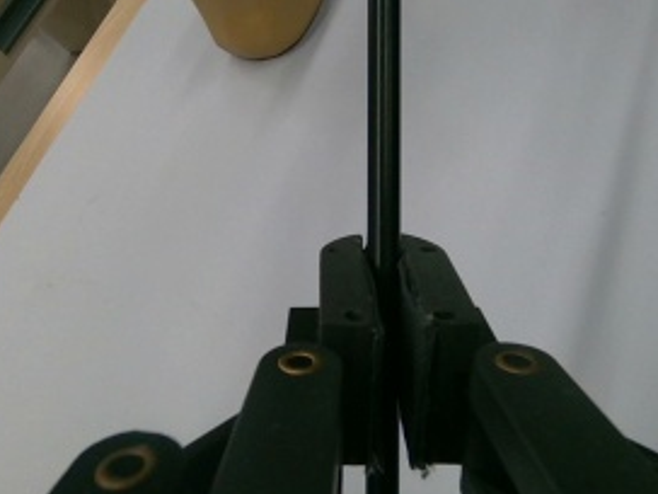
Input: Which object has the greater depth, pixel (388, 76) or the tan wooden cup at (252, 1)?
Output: It would be the tan wooden cup at (252, 1).
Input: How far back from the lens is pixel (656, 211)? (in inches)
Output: Roughly 7 inches.
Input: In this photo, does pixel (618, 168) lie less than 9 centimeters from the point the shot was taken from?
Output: no
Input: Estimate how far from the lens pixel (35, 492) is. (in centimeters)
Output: 26 centimeters.
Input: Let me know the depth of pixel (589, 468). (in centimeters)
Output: It's about 5 centimeters away.
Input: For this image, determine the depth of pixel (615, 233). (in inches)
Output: Approximately 7 inches.
